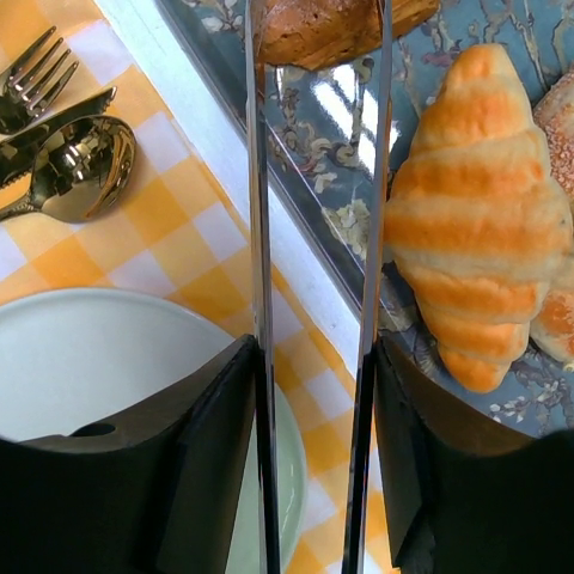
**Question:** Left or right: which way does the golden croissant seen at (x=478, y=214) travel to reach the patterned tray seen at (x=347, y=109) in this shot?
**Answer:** left

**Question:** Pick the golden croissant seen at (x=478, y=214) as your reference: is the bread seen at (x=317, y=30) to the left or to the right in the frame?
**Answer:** left

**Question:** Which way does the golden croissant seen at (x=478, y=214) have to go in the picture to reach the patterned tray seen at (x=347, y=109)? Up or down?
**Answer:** up

